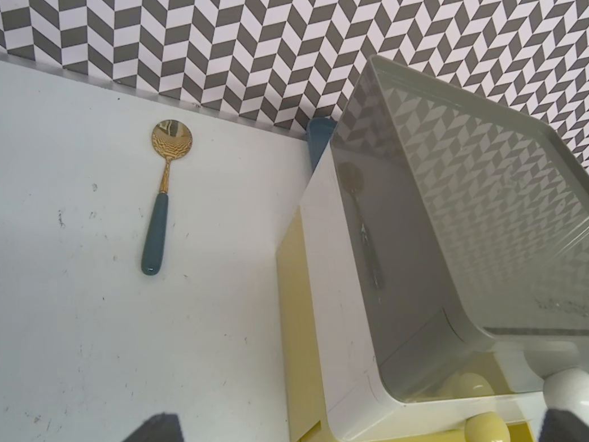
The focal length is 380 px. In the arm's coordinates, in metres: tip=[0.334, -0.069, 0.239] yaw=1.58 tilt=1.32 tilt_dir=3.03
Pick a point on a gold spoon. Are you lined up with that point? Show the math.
Gold spoon: at (172, 138)
Spot straight below the gripper: below the picture
Error right in the picture: about -0.115 m
Error up in the picture: about 0.316 m
Picture right, in the arm's axes = (cos(yaw), sin(yaw)) = (cos(1.58), sin(1.58)) = (-0.009, 1.000)
Picture up, in the arm's axes = (-sin(yaw), cos(yaw)) = (-1.000, -0.009)
Move = error right * picture right + error up * picture up = -0.115 * (-0.009, 1.000) + 0.316 * (-1.000, -0.009) = (-0.315, -0.118) m
Target = tip + move = (0.334, -0.069) + (-0.315, -0.118) = (0.019, -0.187) m
Length of the move = sqrt((-0.315)^2 + (-0.118)^2) = 0.336 m
Lined up (within 0.02 m)? 0.336 >= 0.02, so no
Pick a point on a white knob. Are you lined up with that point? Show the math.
White knob: at (571, 390)
Spot straight below the gripper: below the picture
Error right in the picture: about 0.155 m
Error up in the picture: about 0.051 m
Picture right, in the arm's axes = (cos(yaw), sin(yaw)) = (cos(1.58), sin(1.58)) = (-0.009, 1.000)
Picture up, in the arm's axes = (-sin(yaw), cos(yaw)) = (-1.000, -0.009)
Move = error right * picture right + error up * picture up = 0.155 * (-0.009, 1.000) + 0.051 * (-1.000, -0.009) = (-0.052, 0.155) m
Target = tip + move = (0.334, -0.069) + (-0.052, 0.155) = (0.282, 0.086) m
Length of the move = sqrt((-0.052)^2 + 0.155^2) = 0.163 m
Lined up (within 0.02 m)? 0.163 >= 0.02, so no
